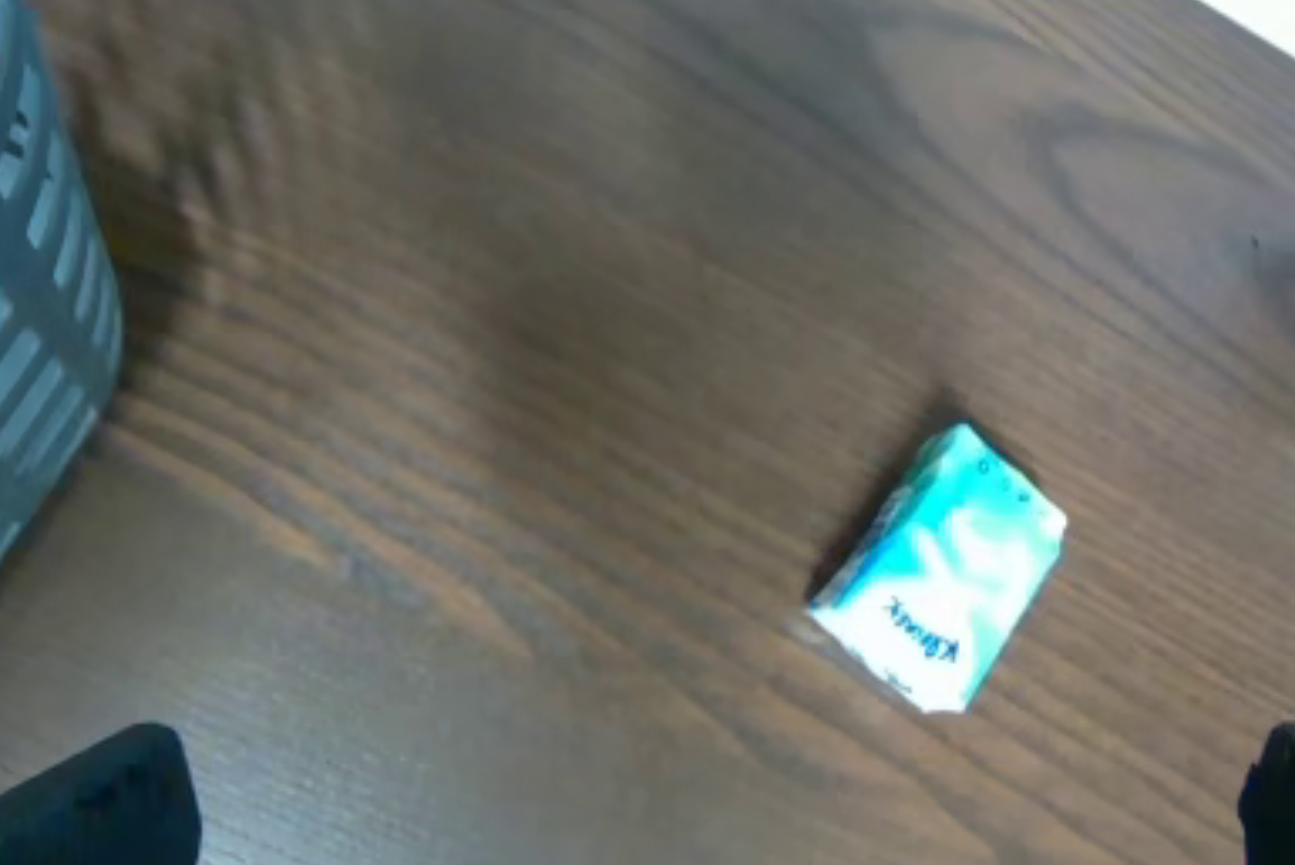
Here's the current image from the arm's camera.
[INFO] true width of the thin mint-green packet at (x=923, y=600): 5.2 cm
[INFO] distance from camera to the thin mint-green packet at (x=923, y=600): 32.8 cm
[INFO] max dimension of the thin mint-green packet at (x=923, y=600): 7.7 cm
